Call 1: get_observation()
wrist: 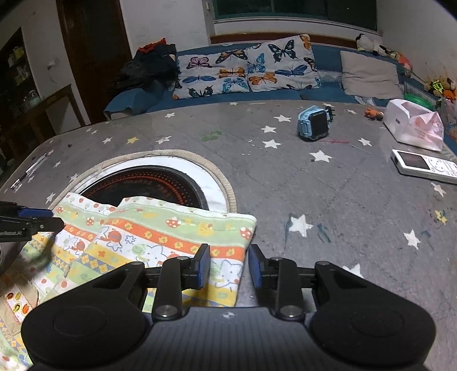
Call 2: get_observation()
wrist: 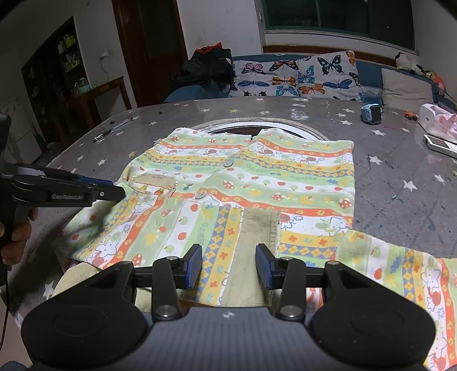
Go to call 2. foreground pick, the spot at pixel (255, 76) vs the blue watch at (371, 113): blue watch at (371, 113)
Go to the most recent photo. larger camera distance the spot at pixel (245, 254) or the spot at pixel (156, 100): spot at pixel (156, 100)
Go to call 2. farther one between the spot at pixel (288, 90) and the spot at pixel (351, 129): spot at pixel (288, 90)
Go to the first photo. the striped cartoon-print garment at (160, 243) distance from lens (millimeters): 181
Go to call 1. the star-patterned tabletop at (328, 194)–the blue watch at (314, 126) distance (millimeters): 118
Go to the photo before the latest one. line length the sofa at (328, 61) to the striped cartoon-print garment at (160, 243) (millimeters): 1926
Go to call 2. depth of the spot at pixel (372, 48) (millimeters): 1548
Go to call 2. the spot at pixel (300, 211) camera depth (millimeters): 203
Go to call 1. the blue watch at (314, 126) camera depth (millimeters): 274
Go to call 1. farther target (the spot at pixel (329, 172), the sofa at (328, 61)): sofa at (328, 61)
